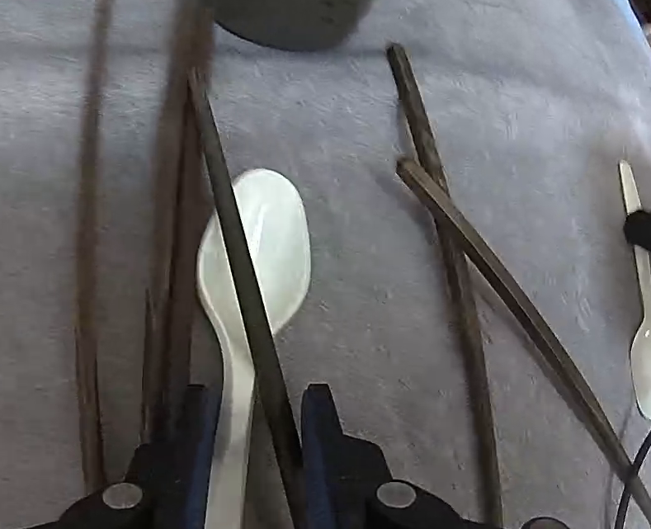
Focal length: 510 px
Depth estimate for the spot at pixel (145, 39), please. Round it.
~18 cm
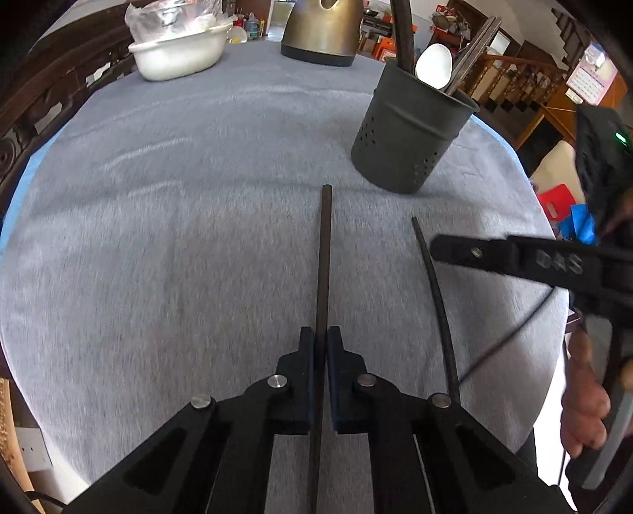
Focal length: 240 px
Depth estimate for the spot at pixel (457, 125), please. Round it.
~13 cm
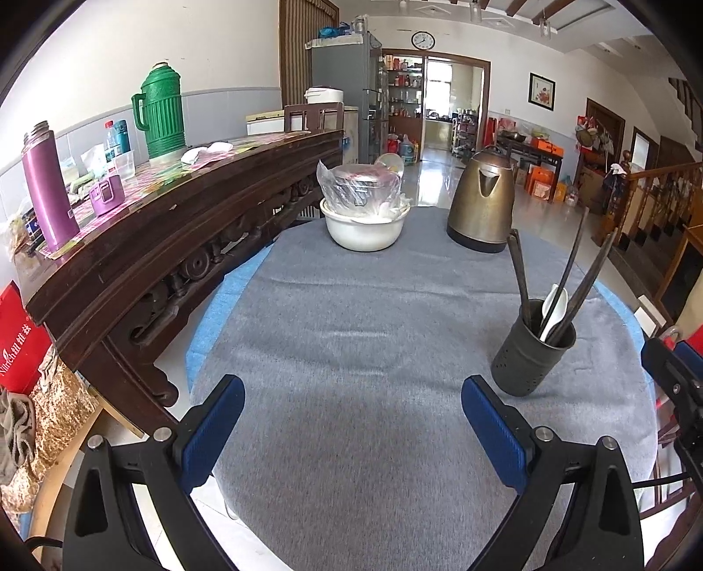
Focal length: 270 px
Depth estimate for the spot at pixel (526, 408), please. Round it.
~26 cm
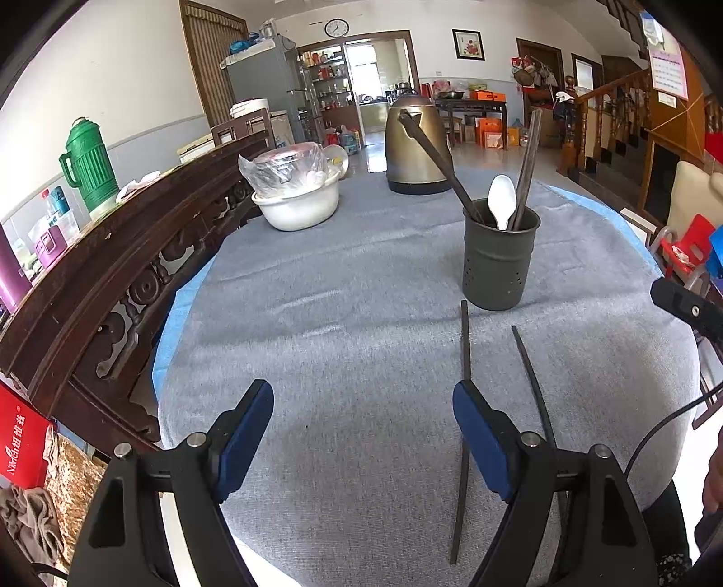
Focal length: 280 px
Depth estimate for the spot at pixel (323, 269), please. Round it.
~39 cm
